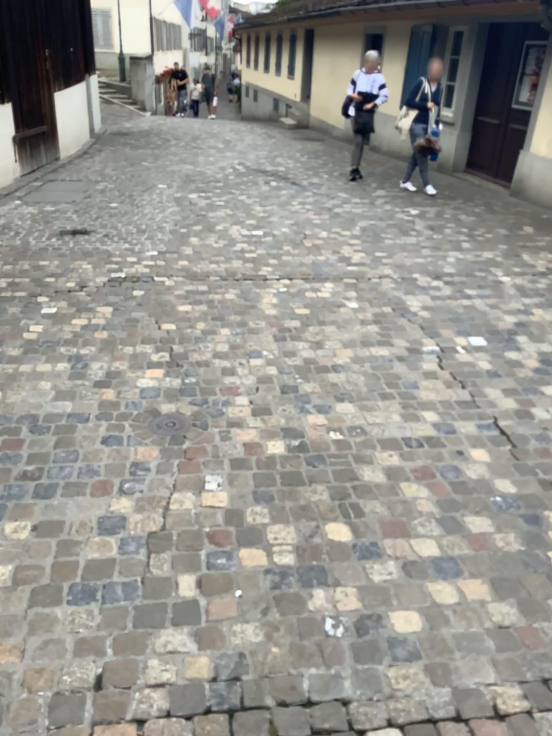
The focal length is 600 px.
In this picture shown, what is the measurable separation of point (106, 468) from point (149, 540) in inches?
17.7

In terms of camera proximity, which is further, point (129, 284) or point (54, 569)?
point (129, 284)

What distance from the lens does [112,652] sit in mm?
1621

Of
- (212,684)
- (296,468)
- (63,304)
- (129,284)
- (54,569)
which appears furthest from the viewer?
(129,284)

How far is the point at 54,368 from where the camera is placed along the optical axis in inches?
121

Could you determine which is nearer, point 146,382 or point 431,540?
point 431,540

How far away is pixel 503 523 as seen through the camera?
2.22m

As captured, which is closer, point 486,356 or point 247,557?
point 247,557

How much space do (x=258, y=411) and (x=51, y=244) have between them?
9.96 ft

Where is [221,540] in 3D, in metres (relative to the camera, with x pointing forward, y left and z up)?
(2.05, 0.18, -0.62)

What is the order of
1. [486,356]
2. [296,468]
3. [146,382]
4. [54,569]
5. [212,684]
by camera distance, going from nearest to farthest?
[212,684]
[54,569]
[296,468]
[146,382]
[486,356]

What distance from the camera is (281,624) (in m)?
1.76

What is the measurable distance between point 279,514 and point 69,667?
2.84 feet

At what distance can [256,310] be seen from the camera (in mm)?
3928

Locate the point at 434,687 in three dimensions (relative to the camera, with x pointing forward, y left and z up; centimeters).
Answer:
(161, -43, -88)

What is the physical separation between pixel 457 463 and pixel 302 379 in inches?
35.9

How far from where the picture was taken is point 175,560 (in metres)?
1.96

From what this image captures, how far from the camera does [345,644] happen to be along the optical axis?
5.61ft

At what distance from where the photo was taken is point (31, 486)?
2244 millimetres

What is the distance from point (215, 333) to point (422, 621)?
2162 millimetres

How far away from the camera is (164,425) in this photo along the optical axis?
2.66m

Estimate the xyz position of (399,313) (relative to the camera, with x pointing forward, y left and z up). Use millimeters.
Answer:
(4008, -832, 311)

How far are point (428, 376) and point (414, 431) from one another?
56 cm
